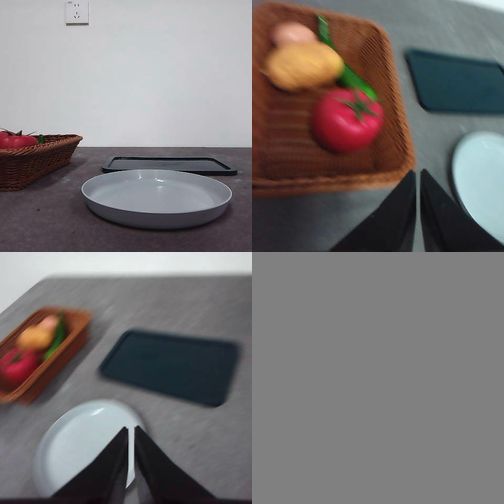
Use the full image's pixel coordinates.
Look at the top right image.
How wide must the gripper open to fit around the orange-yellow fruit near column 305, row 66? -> The orange-yellow fruit near column 305, row 66: about 6.2 cm.
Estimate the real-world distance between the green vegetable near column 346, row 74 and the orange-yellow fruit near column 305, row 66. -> Around 6.6 cm, point to point.
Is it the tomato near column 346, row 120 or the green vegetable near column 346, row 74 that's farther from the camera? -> the green vegetable
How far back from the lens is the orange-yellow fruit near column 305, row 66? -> 33.8 cm or so.
